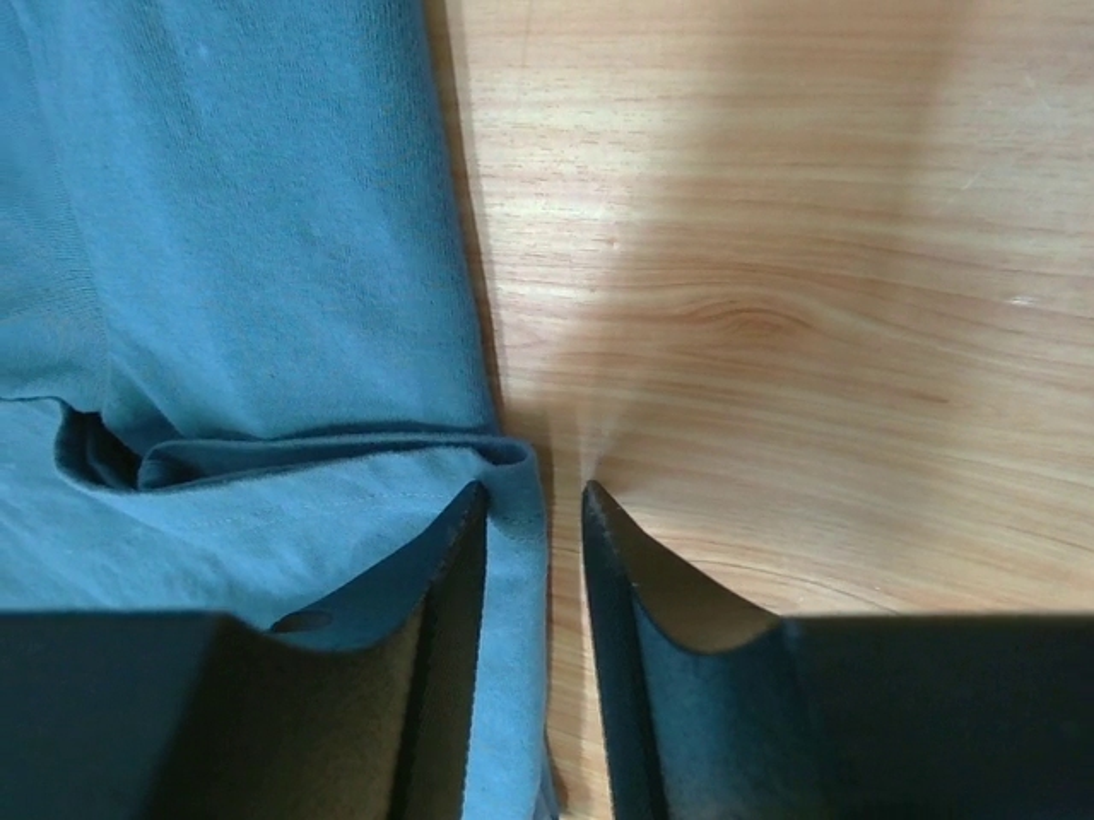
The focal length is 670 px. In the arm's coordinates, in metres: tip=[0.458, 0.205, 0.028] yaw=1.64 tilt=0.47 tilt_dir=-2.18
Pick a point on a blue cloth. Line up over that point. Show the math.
Blue cloth: at (241, 345)
Where the gripper would land: (534, 497)
Error right in the image ≈ -0.066 m
Error up in the image ≈ 0.031 m
Image right, in the arm's axes = (cos(yaw), sin(yaw)) = (cos(1.64), sin(1.64)) = (-0.069, 0.998)
Image up, in the arm's axes = (-sin(yaw), cos(yaw)) = (-0.998, -0.069)
Move = error right · image right + error up · image up = -0.066 · (-0.069, 0.998) + 0.031 · (-0.998, -0.069) = (-0.026, -0.068) m
Goal = tip + move = (0.458, 0.205) + (-0.026, -0.068) = (0.432, 0.137) m
Length of the move = √((-0.026)² + (-0.068)²) = 0.073 m
Lined up before moving (within 0.02 m)? 0.073 ≥ 0.02, so no
